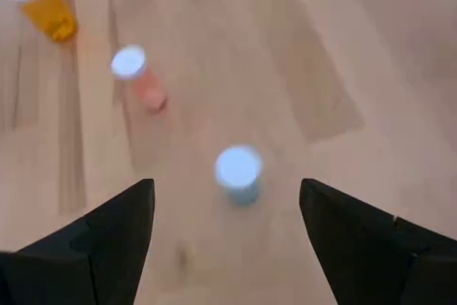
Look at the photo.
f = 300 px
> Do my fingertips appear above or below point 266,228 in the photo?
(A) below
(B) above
B
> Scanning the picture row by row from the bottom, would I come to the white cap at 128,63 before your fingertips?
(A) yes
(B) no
B
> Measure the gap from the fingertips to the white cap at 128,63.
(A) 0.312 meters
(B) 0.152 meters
B
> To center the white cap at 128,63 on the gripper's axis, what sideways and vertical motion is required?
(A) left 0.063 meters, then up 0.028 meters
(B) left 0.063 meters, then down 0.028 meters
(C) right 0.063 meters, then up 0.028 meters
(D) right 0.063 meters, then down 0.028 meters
A
